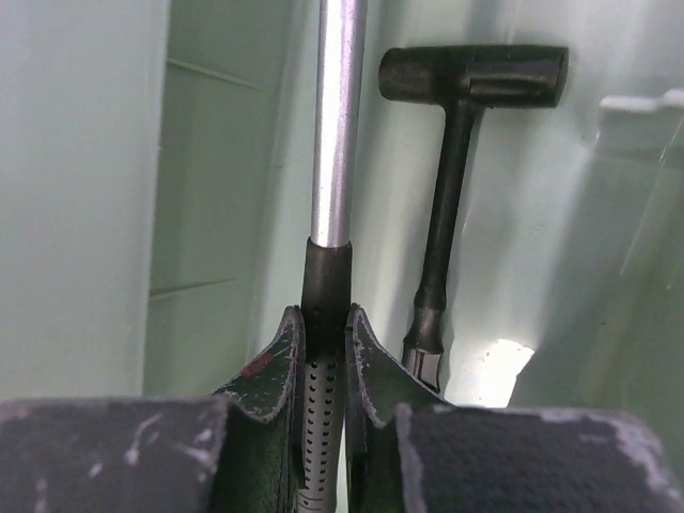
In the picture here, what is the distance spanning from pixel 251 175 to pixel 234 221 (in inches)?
1.05

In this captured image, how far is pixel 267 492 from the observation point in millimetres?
40

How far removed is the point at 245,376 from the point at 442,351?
13.1 cm

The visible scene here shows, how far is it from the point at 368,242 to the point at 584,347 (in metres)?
0.106

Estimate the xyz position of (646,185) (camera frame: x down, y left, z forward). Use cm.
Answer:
(-2.7, -11.1, 15.1)

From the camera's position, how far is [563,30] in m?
0.160

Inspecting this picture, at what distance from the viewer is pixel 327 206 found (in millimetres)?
118

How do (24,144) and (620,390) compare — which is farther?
(620,390)

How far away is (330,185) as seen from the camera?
0.115 m

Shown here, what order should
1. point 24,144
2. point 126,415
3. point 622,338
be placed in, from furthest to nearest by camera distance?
point 622,338
point 24,144
point 126,415

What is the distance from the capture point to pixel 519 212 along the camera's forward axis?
17.7 centimetres

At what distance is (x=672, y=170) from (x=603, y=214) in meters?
0.026

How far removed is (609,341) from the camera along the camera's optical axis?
0.539 ft

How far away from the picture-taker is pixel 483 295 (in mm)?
190

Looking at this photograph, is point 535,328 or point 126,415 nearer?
point 126,415

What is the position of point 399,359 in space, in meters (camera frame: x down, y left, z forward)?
(0.050, -0.029, 0.212)

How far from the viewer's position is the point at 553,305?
0.175 m
